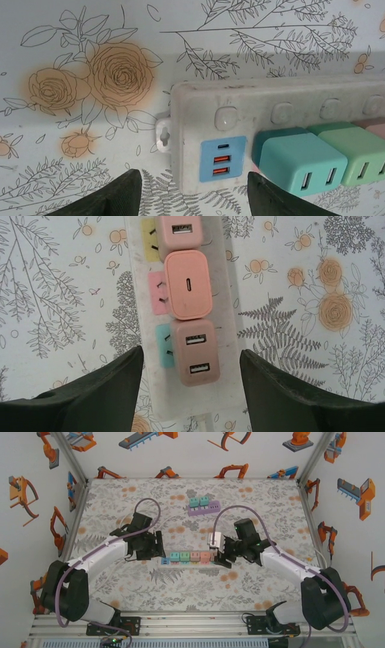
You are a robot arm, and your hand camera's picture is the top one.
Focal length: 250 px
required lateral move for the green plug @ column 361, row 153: right
